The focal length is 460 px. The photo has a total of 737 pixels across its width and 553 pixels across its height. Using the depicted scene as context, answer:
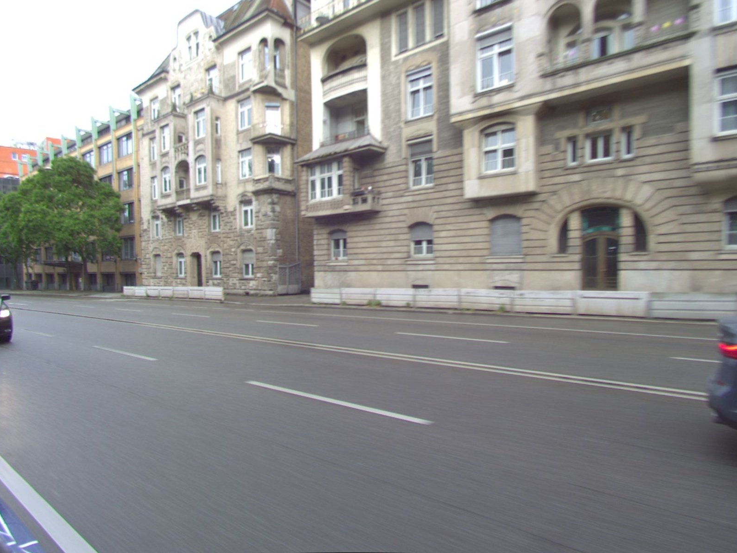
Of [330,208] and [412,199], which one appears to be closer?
[412,199]

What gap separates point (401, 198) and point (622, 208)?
973 centimetres

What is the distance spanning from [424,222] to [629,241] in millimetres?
8870

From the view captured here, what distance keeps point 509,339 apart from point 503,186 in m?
10.0

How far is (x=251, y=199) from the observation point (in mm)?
30861

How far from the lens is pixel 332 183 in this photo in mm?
24888

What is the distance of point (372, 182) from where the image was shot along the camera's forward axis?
24127 mm

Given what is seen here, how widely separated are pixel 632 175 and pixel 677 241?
8.71 ft

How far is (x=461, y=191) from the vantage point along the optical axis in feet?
68.3

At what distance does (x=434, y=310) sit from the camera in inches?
732

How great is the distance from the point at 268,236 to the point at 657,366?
25309 millimetres

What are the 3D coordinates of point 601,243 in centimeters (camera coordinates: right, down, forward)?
(887, -124, 1778)

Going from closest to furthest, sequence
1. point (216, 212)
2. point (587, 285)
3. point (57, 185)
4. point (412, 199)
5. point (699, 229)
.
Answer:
point (699, 229), point (587, 285), point (412, 199), point (216, 212), point (57, 185)

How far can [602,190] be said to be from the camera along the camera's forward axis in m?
17.1

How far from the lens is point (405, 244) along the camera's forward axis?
22.9m

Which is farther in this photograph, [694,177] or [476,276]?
[476,276]

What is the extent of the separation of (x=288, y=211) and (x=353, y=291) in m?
11.4

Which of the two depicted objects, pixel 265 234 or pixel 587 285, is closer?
pixel 587 285

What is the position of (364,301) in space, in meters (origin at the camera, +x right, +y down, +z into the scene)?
(-0.21, 1.10, 21.18)

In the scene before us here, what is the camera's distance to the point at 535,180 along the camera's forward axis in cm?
1822

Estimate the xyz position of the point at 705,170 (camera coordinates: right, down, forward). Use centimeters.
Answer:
(1046, -319, 1455)

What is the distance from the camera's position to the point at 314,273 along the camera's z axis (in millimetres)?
32496

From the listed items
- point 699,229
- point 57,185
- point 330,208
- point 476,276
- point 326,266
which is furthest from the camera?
point 57,185
